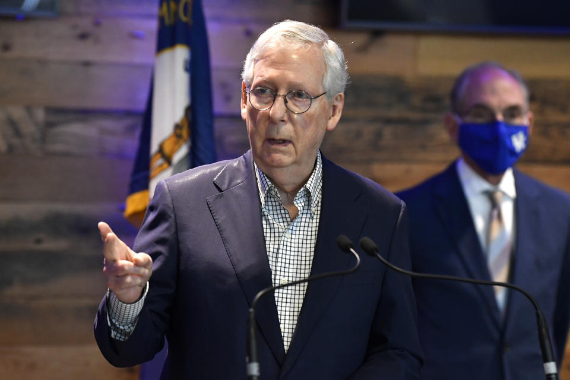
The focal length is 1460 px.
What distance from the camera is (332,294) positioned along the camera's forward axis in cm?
335

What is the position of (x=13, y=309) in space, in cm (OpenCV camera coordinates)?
(-108, 48, 583)

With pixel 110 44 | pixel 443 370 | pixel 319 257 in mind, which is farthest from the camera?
pixel 110 44

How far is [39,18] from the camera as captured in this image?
5.77 metres

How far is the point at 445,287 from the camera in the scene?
4785 millimetres

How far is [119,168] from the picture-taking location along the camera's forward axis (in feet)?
19.6

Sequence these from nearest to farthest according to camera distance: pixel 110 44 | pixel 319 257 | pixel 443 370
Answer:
pixel 319 257
pixel 443 370
pixel 110 44

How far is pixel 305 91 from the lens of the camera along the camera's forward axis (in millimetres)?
3426

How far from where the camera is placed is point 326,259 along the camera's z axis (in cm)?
340

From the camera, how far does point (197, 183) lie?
3.49 m

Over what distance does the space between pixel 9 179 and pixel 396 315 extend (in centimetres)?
272

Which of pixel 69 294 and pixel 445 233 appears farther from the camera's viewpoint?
pixel 69 294

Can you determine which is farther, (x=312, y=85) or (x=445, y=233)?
(x=445, y=233)

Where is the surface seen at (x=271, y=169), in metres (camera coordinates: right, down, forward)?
(-0.03, -0.05, 3.48)

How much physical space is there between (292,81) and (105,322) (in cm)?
75

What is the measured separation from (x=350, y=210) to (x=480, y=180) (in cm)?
159

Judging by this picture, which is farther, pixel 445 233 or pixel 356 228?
pixel 445 233

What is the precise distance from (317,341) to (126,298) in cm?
56

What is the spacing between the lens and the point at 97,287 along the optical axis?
5961mm

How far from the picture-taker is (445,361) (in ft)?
15.5

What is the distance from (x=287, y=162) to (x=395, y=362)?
52 centimetres

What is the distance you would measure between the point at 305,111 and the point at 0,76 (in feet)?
8.58

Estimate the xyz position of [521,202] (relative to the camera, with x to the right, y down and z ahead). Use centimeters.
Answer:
(81, 4, 502)
